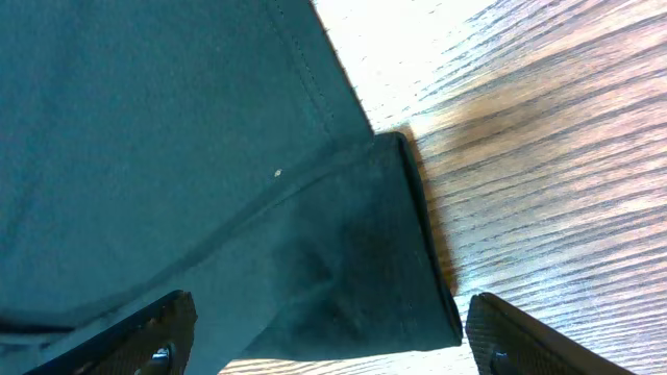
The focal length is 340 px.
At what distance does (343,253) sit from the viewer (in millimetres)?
168

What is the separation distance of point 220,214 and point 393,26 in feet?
0.411

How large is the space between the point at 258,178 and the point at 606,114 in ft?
0.478

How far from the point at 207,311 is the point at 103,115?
12.8 centimetres

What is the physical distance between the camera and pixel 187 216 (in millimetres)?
189

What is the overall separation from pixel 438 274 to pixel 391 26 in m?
0.110

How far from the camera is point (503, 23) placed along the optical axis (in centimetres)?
12.3

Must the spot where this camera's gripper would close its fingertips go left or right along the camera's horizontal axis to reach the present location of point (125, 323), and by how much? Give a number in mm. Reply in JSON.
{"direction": "left", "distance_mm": 44}

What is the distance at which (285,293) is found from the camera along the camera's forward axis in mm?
185

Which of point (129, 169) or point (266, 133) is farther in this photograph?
point (129, 169)

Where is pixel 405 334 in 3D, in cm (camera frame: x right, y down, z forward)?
(3.8, 7.5, 16.9)

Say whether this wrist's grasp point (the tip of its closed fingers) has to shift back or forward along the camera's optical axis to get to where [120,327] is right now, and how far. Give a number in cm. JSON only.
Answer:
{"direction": "back", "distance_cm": 2.5}

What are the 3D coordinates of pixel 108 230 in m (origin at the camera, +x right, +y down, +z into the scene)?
(-0.139, 0.028, 0.210)

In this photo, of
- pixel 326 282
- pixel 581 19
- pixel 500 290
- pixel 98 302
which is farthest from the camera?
pixel 98 302

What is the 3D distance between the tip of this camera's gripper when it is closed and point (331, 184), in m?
0.074

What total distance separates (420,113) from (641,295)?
11.5 centimetres

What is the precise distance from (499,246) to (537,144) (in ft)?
0.149

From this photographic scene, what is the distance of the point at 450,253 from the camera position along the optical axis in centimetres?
15.2

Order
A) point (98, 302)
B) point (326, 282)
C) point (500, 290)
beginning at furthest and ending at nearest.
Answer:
1. point (98, 302)
2. point (326, 282)
3. point (500, 290)

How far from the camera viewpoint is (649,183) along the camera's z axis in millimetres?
123

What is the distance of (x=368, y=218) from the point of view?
6.26 inches

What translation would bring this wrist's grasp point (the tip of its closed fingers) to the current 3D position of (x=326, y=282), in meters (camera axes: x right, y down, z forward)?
(-0.002, 0.015, 0.081)

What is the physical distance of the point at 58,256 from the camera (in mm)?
230

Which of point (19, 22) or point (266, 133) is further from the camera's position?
point (19, 22)

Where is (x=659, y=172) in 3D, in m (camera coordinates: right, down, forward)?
(0.119, -0.005, 0.122)

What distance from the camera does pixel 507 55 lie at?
125 mm

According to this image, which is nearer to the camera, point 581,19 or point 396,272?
point 581,19
